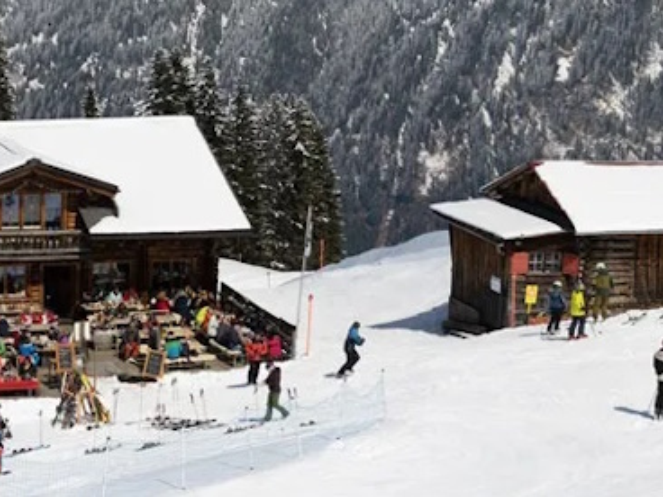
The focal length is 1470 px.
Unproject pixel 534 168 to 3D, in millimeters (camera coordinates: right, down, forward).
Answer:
(4987, -1994, 37364)

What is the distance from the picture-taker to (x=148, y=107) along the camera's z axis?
6580cm

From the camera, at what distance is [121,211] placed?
36.7m

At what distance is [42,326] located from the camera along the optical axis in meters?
32.4

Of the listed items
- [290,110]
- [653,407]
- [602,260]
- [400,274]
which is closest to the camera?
[653,407]

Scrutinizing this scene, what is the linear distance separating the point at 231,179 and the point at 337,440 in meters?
44.4

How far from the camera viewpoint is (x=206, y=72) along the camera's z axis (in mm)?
67811

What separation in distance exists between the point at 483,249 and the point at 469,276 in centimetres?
122

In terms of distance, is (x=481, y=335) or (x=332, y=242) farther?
(x=332, y=242)

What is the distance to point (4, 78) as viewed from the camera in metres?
69.9

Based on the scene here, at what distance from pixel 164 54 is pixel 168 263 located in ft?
96.9

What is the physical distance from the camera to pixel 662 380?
23530 mm

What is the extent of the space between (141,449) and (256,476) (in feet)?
10.8

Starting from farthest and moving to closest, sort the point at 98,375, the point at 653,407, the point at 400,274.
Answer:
the point at 400,274, the point at 98,375, the point at 653,407

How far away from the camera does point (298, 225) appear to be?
69.7 metres

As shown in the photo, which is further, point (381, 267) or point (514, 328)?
point (381, 267)

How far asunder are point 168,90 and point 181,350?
117ft

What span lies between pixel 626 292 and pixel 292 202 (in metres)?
34.4

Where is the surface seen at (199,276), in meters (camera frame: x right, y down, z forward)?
(-3.43, 0.73, 38.03)

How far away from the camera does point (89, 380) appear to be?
26.9m

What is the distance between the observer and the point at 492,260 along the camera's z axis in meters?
36.3

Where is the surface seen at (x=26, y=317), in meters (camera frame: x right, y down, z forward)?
(-7.08, 1.62, 33.56)
